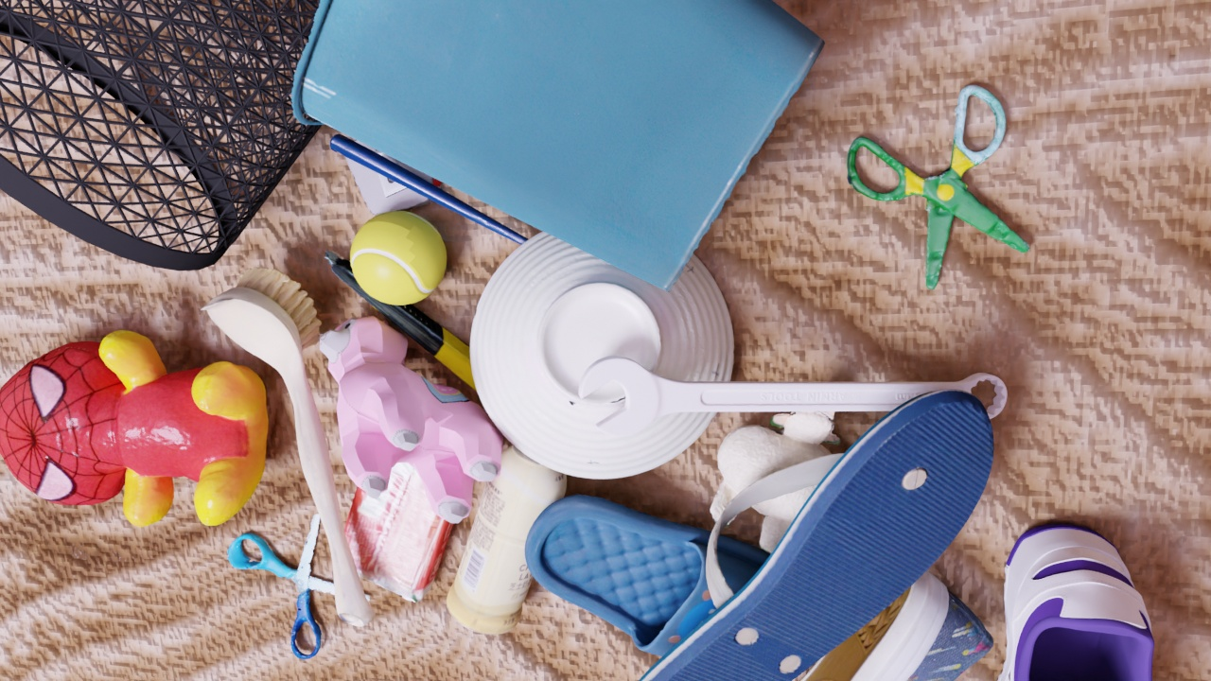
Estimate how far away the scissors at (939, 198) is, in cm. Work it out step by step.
Edge pixels: (859, 136), (933, 289)
Physical span across the line of sight ≈ 10.4 cm
Span in the image = sqrt((933 - 859)^2 + (289 - 136)^2) = 170 px
Focal length ≈ 870 px
Depth = focal length * physical span / span in the image = 870 * 10.4 / 170 = 53.2 cm
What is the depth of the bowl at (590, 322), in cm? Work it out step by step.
Edge pixels: (470, 357), (733, 357)
Physical span across the line of sight ≈ 16.7 cm
Span in the image = 733 - 470 = 263 px
Depth = focal length * physical span / span in the image = 870 * 16.7 / 263 = 55.2 cm
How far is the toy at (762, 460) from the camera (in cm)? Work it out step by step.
Edge pixels: (833, 418), (758, 543)
Physical span across the line of sight ≈ 9.6 cm
Span in the image = sqrt((833 - 758)^2 + (543 - 418)^2) = 146 px
Depth = focal length * physical span / span in the image = 870 * 9.6 / 146 = 57.2 cm
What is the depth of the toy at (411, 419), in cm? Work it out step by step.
Edge pixels: (327, 331), (490, 481)
Physical span across the line of sight ≈ 15.3 cm
Span in the image = sqrt((490 - 327)^2 + (481 - 331)^2) = 222 px
Depth = focal length * physical span / span in the image = 870 * 15.3 / 222 = 60.0 cm
